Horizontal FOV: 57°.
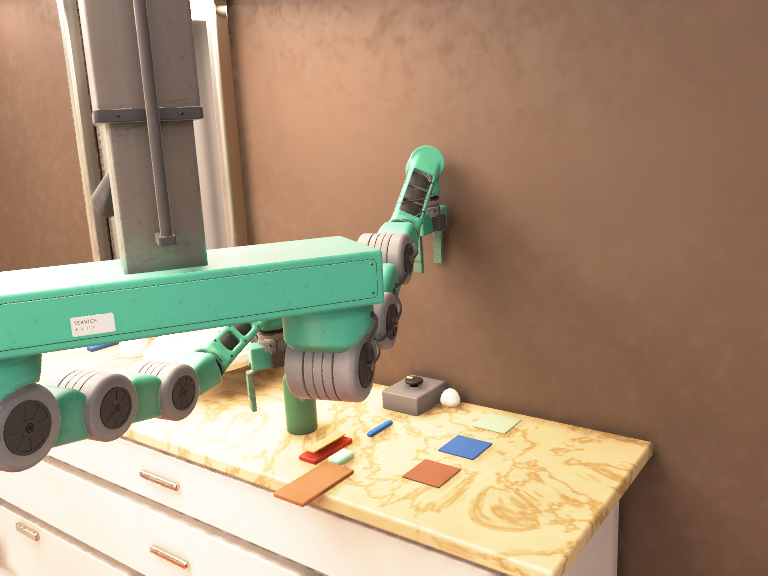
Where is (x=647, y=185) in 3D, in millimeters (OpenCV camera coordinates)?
(539, -210, 1439)

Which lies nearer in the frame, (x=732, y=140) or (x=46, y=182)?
(x=732, y=140)

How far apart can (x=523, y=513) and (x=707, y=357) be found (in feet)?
1.68

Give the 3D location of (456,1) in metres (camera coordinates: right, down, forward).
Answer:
(0.165, -0.653, 1.602)

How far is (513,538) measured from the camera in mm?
1213

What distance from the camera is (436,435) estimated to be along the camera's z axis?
1633 millimetres

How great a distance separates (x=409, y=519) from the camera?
4.226 ft

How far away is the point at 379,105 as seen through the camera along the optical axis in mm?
1784

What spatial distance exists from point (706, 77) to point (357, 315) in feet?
2.75

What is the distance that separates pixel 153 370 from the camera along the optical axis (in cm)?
120.9

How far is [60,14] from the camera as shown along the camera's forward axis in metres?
2.38

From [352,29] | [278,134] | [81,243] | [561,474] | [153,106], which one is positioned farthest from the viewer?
[81,243]

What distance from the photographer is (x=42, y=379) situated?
2.16 meters

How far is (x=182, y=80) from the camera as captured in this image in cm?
88.9

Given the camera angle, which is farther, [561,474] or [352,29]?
[352,29]

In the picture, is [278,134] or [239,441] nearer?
[239,441]

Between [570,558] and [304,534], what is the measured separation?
1.885 ft

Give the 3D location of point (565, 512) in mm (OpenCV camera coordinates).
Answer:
(332, 411, 1286)

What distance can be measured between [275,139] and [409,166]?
55.7cm

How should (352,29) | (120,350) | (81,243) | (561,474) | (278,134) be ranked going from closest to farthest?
(561,474)
(352,29)
(278,134)
(120,350)
(81,243)

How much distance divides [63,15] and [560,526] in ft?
7.37

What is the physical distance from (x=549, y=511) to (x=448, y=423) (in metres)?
0.44

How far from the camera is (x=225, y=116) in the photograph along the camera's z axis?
2036 millimetres
